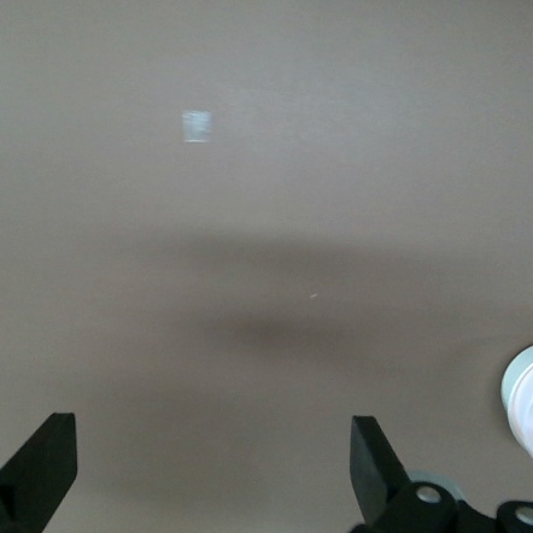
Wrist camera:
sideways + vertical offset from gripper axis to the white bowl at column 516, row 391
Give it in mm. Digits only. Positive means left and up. (-272, -100)
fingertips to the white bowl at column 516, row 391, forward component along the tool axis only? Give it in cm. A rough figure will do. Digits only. 28
